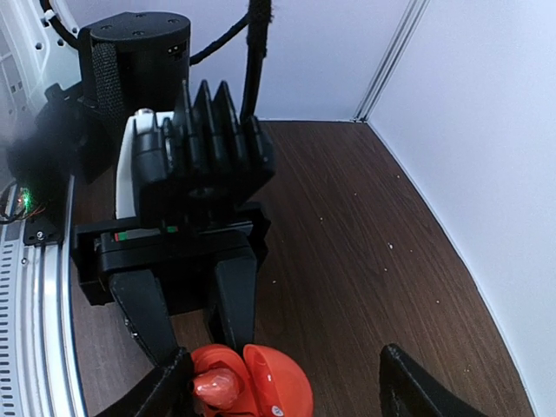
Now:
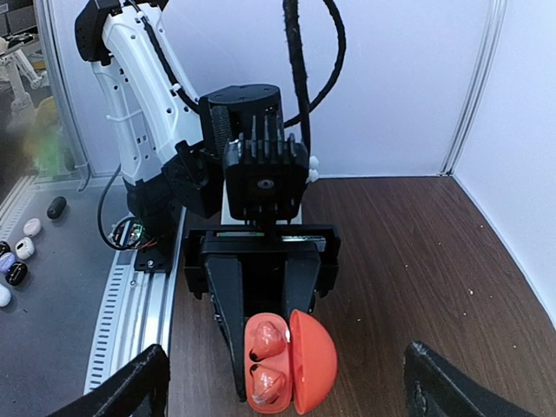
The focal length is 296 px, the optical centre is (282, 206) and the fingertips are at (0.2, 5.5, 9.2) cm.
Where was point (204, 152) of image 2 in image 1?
[83, 102]
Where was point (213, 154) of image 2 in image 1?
[93, 106]
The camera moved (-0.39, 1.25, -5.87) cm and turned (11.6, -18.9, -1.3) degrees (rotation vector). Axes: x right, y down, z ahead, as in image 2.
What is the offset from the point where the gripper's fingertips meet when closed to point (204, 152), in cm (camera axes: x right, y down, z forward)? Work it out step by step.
Same point in image 1: (83, 102)
Lens distortion: too large to triangulate
Estimated depth ≈ 26.6 cm
Right of the camera ≈ -7.2 cm
Down from the camera ≈ -5.1 cm
Offset = (right, down, depth) - fingertips = (-7.2, -5.1, 26.6) - (0.2, 5.5, 9.2) = (-7.4, -10.6, 17.4) cm
Between the fingers? no
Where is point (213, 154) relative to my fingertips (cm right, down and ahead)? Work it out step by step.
Same point in image 1: (93, 106)
Lens distortion: too large to triangulate
Estimated depth ≈ 26.3 cm
Right of the camera ≈ -6.3 cm
Down from the camera ≈ -4.8 cm
Offset = (right, down, depth) - fingertips = (-6.3, -4.8, 26.3) - (0.2, 5.5, 9.2) = (-6.5, -10.3, 17.1) cm
Between the fingers? no
